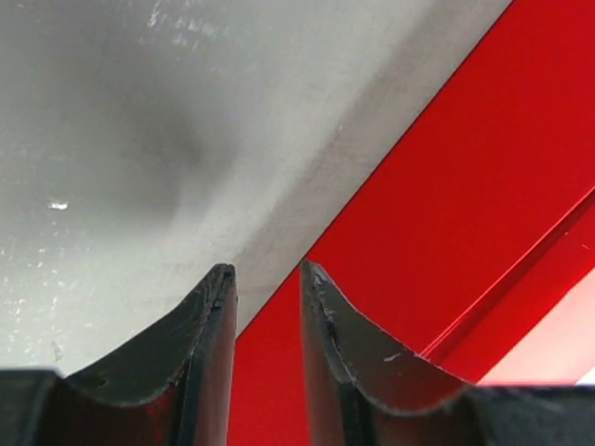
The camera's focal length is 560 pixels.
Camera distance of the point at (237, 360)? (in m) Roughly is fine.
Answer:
0.23 metres
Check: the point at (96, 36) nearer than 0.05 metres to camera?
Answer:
no
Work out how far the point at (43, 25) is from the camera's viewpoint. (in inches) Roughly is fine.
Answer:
4 inches
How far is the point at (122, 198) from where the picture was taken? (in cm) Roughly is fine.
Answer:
14 centimetres
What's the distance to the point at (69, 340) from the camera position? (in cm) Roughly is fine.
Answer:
17 centimetres
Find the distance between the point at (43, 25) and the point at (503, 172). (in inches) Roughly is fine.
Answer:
5 inches
